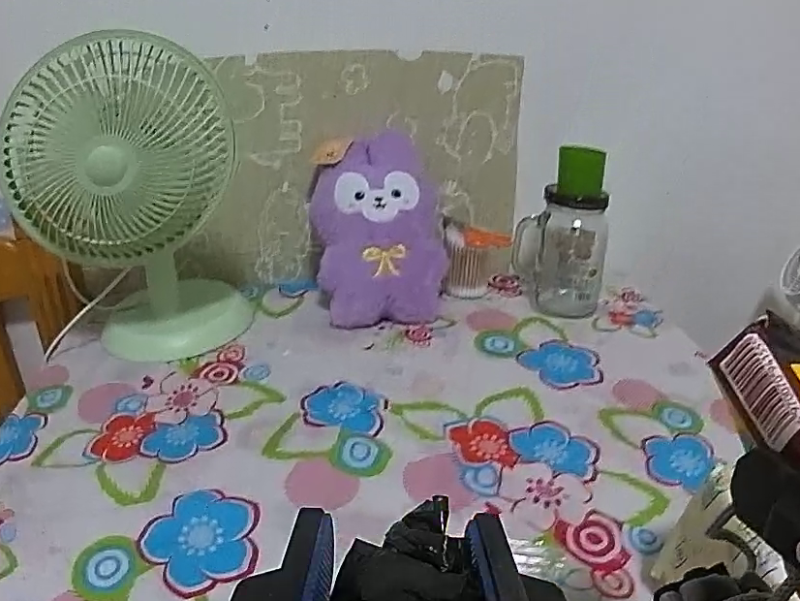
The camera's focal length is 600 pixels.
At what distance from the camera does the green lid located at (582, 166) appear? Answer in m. about 0.575 m
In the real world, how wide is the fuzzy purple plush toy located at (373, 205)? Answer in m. about 0.130 m
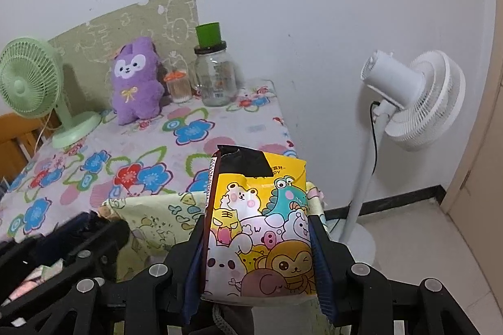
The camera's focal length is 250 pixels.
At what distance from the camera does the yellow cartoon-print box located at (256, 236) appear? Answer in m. about 0.097 m
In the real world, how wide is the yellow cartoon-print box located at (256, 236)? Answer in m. about 0.042 m
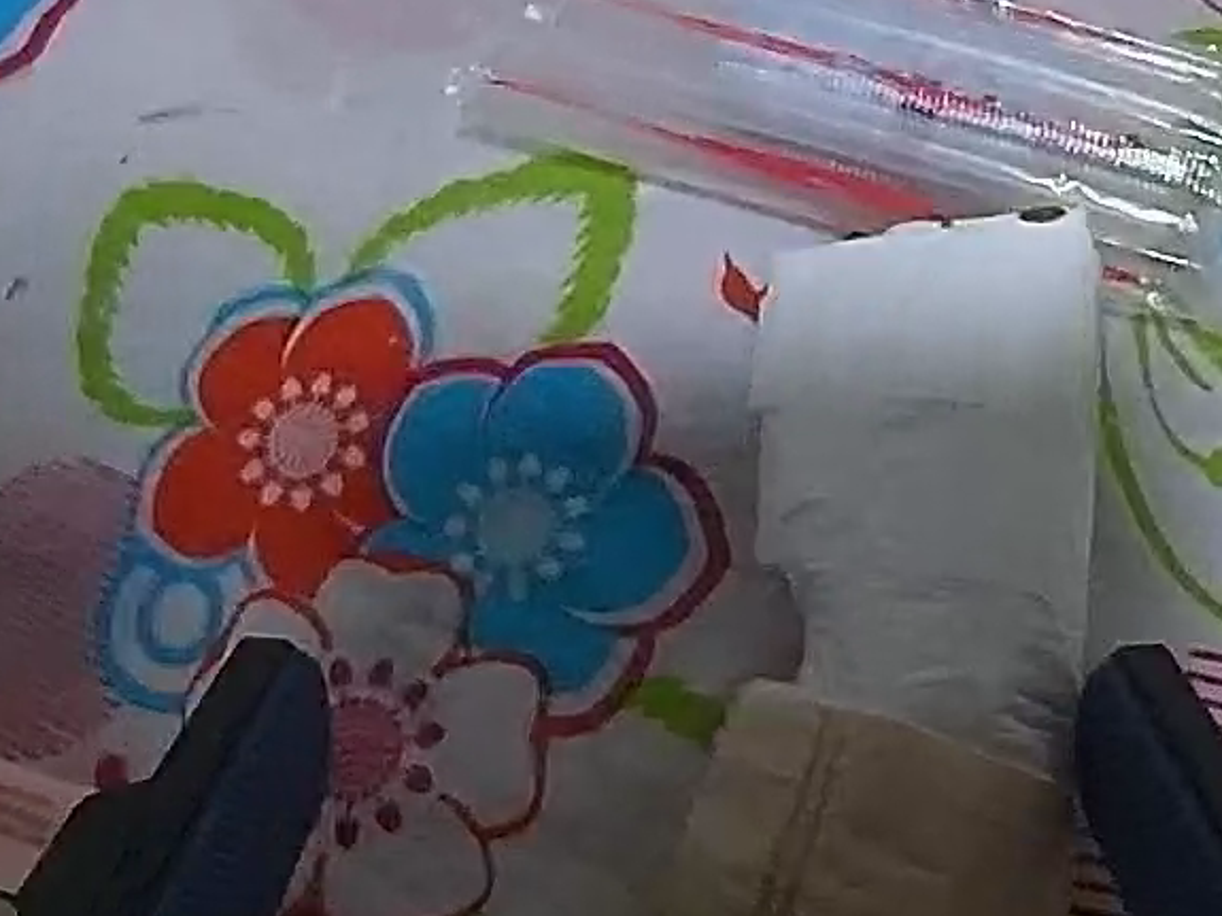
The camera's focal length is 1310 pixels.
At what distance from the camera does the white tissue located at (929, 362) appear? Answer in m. about 0.132 m
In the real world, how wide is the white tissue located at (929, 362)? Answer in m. about 0.034 m
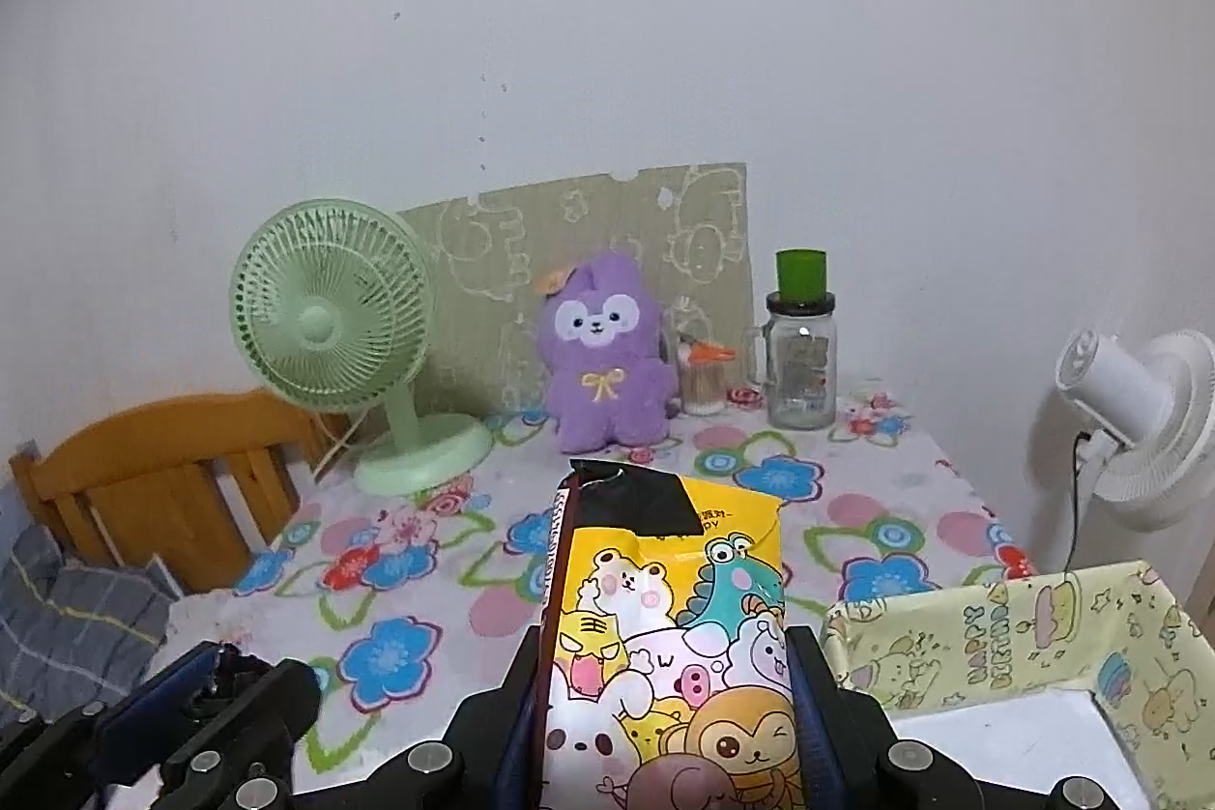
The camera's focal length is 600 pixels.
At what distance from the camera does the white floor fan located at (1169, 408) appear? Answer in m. about 0.551 m
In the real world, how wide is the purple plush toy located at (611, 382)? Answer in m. about 0.128 m
